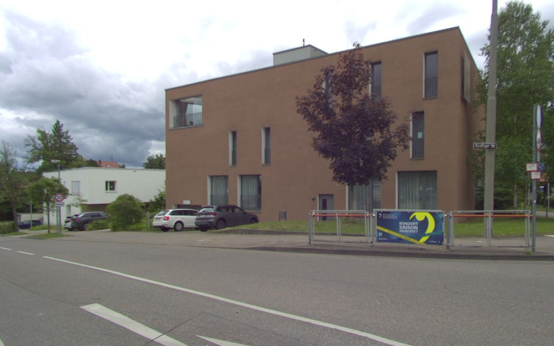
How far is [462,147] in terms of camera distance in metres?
20.0

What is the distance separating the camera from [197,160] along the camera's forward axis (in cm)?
2995

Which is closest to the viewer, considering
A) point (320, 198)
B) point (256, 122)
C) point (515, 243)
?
point (515, 243)

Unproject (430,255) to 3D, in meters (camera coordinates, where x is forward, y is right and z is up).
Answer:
(9.27, 3.96, -2.08)

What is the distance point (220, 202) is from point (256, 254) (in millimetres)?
18031

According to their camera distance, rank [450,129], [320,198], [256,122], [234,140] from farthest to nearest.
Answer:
1. [234,140]
2. [256,122]
3. [320,198]
4. [450,129]

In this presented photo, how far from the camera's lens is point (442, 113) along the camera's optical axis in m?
19.3

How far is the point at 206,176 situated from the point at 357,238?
18513mm

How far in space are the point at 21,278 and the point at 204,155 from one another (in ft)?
70.1

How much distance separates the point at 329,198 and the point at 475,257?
1447 cm

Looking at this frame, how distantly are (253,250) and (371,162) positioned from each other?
251 inches

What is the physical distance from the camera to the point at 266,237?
1600 centimetres

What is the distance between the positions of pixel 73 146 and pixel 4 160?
43.9 metres

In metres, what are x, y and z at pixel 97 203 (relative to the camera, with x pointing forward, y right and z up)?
(49.60, -23.37, -3.95)

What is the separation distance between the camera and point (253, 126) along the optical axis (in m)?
26.6

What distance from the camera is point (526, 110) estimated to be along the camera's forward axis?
1839cm

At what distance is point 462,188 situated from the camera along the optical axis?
65.5 feet

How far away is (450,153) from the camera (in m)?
18.9

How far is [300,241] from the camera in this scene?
13.1 m

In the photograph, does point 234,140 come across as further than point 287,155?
Yes

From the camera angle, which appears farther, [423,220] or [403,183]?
[403,183]

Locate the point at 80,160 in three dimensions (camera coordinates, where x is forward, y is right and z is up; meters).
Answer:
(76.80, -39.35, 2.32)
